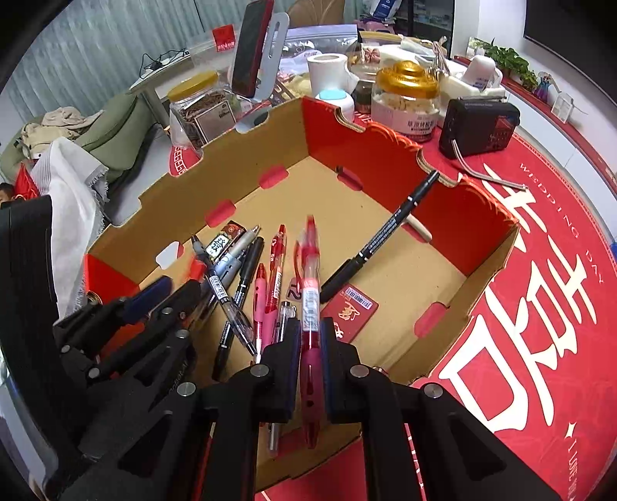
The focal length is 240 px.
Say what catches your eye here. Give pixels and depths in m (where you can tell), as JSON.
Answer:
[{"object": "black marker", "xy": [382, 235], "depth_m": 0.171}, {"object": "gold-lidded jar", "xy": [407, 100], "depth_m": 0.235}, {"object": "red printed cloth", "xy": [540, 308]}, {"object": "red-and-brown cardboard box", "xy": [386, 154], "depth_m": 0.185}, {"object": "red pen", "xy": [311, 301], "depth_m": 0.126}, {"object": "black radio", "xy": [478, 127], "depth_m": 0.221}]

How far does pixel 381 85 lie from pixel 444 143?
0.12 m

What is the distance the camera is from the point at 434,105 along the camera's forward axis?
234 mm

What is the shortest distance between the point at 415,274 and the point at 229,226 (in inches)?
7.49

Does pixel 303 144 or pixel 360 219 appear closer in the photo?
pixel 360 219

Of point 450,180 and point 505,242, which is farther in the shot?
point 450,180

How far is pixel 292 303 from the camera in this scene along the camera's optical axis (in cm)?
20.2

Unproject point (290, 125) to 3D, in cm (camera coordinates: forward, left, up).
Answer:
(23.7, 2.3, 15.7)

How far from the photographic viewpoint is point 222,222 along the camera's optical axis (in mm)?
257

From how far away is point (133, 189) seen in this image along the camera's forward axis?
1.07 m

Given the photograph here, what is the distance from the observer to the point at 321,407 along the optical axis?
0.10 metres

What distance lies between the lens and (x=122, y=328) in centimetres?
15.5

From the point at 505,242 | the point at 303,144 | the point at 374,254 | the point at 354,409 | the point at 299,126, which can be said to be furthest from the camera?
the point at 303,144

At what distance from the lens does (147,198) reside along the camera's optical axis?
0.18 meters

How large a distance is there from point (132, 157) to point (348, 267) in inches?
60.64

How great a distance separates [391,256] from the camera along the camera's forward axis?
213mm

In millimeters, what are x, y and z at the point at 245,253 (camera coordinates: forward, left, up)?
(225, 64, 10)

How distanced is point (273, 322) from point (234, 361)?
0.05m
